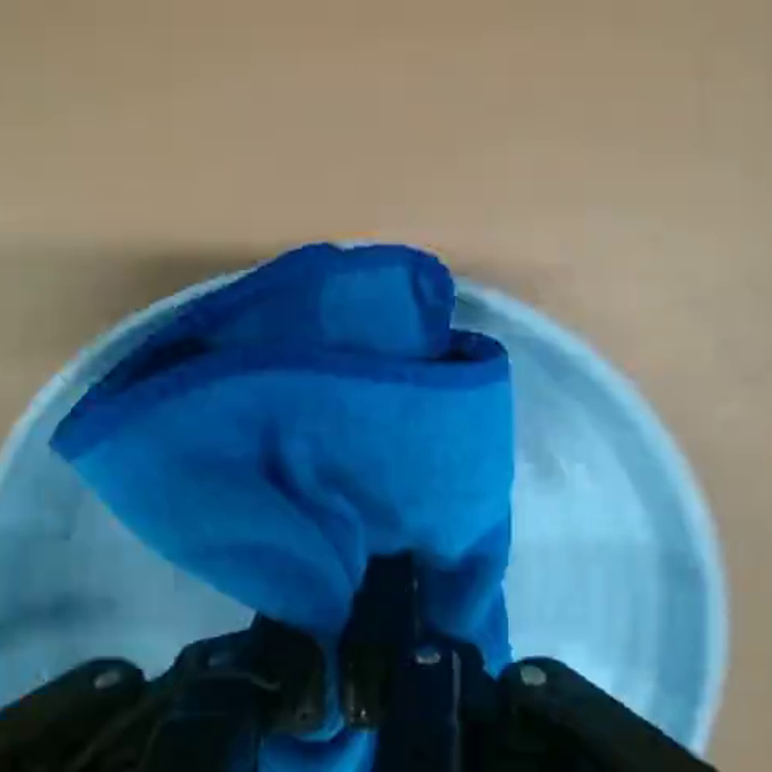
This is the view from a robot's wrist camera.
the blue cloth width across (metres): 0.104
